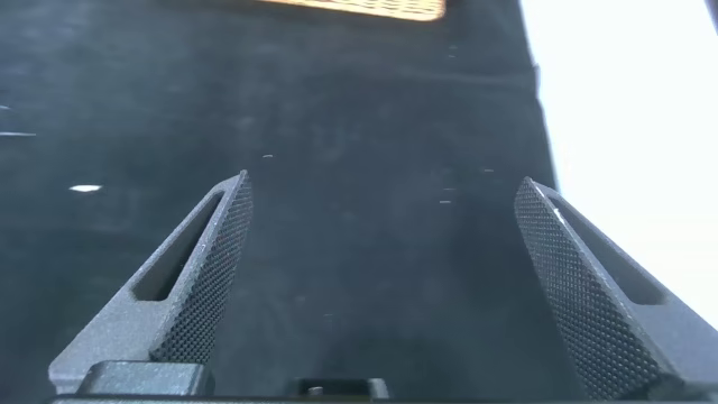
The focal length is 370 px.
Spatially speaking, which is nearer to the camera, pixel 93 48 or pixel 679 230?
pixel 679 230

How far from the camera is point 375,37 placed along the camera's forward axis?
455mm

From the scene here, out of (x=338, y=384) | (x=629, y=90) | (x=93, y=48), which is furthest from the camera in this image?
(x=629, y=90)

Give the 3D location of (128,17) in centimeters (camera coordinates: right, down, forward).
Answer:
(-27.0, -22.2, 42.6)

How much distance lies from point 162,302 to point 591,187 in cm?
45.3

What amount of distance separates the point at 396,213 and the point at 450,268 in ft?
0.252

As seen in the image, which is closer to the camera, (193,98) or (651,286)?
(651,286)

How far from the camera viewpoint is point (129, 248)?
1.111 feet

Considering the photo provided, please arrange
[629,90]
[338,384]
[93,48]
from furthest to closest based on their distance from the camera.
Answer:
[629,90] → [93,48] → [338,384]

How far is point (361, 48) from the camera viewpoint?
1.464 feet

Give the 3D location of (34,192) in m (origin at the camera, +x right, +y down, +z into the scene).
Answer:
(-0.310, -0.013, 0.346)

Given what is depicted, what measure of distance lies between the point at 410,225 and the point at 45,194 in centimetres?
35.6

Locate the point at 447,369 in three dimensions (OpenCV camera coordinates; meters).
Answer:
(0.083, 0.150, 0.332)

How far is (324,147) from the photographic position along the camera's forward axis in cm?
39.5

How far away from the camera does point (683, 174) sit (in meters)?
0.395

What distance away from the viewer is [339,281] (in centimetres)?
34.9

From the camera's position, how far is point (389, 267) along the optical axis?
1.176 ft

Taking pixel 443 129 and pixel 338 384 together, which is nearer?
pixel 338 384

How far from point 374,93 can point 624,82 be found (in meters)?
0.315

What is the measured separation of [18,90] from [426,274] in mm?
466

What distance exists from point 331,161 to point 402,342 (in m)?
0.195

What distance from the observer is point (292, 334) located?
0.329 metres

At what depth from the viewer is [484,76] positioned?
0.450m
